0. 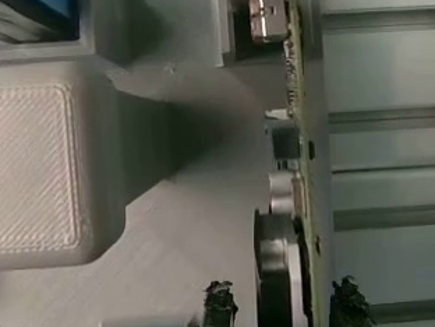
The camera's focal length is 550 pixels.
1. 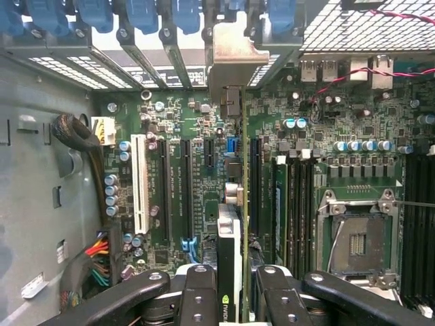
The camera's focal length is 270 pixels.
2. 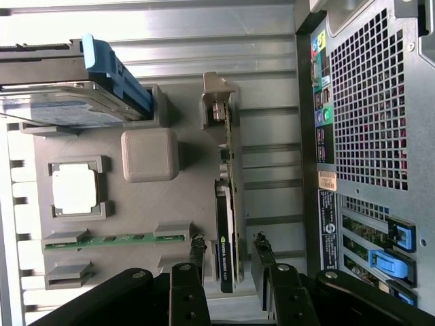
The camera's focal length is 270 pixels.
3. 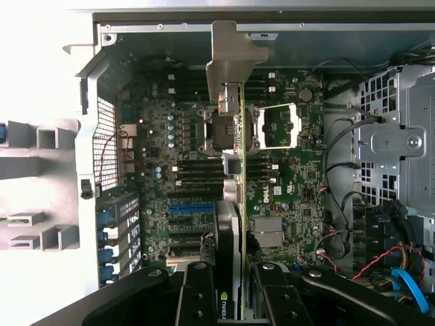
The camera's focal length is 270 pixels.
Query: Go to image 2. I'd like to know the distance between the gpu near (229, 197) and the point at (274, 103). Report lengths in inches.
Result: 5.2 inches
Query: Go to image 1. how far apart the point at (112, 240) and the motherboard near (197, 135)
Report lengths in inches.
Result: 4.5 inches
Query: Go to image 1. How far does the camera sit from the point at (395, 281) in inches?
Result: 9.8 inches
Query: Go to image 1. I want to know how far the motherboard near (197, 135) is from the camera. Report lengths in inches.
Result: 9.4 inches
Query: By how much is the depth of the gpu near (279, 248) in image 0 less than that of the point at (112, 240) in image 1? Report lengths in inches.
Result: 3.2 inches
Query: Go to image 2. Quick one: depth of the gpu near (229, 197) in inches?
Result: 8.3 inches
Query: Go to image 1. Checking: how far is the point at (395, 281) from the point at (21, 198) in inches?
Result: 12.2 inches
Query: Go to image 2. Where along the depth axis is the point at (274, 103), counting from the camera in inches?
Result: 11.4 inches
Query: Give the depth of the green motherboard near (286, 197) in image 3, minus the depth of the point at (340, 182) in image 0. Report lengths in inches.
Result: 7.7 inches
